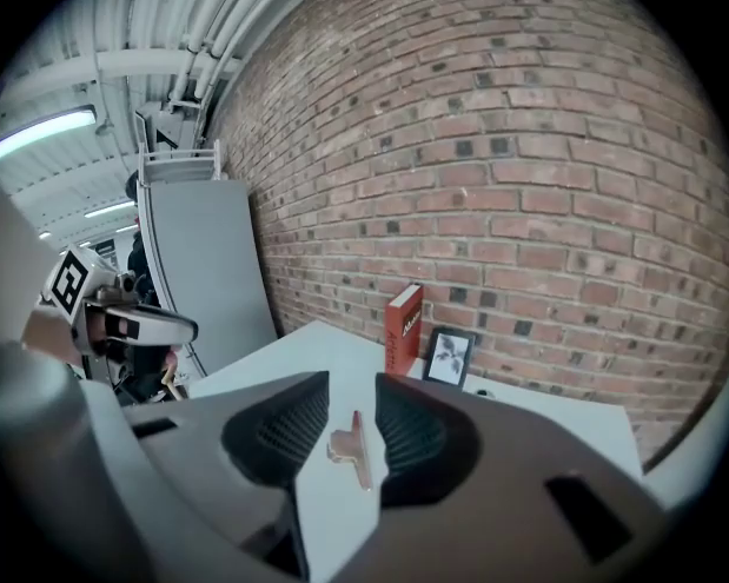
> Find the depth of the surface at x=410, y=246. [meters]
~0.478 m
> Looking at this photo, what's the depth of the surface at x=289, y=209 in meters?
~0.724 m
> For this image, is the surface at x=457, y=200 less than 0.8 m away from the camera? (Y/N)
Y
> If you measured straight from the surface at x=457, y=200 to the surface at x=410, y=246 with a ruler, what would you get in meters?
~0.168 m
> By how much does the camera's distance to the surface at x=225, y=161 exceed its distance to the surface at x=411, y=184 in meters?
~0.612 m
